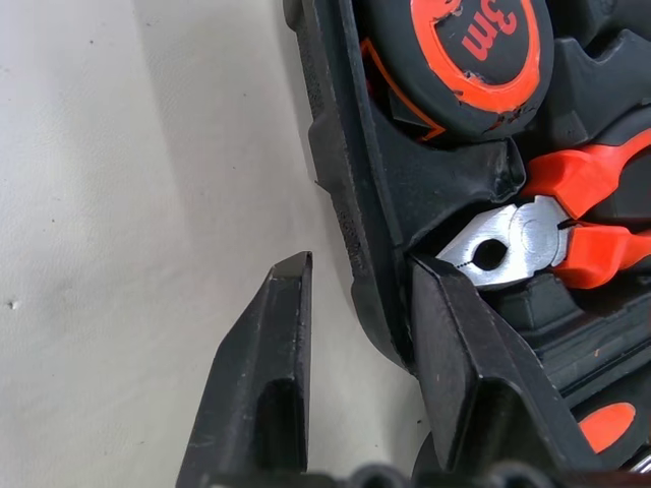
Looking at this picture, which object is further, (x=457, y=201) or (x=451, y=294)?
(x=457, y=201)

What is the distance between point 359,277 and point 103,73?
80 millimetres

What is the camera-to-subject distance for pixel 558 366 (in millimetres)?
101

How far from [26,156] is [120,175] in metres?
0.020

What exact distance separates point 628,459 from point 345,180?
13.6cm

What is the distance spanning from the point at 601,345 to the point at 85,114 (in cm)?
14.7

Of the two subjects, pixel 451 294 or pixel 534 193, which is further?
pixel 534 193

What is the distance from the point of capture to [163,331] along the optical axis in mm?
100

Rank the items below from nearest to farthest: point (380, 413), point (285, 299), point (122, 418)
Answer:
point (285, 299), point (122, 418), point (380, 413)

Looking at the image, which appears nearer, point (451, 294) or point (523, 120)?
point (451, 294)

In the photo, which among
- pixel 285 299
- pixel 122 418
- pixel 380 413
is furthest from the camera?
pixel 380 413

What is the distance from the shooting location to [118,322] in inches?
3.80

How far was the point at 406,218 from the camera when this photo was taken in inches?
3.73

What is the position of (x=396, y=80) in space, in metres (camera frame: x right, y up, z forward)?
(0.015, 0.035, 0.084)

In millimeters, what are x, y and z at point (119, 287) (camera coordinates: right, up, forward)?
(-50, -10, 97)

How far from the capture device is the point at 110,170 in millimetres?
97

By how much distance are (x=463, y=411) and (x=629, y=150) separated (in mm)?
94

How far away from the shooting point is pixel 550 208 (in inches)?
4.07

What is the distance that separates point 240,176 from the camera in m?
0.109

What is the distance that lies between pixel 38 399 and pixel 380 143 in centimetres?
9.7

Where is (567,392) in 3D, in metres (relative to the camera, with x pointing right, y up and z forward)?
(0.064, -0.039, 0.105)

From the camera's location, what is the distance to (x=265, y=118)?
0.112m

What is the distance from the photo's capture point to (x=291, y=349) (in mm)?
64
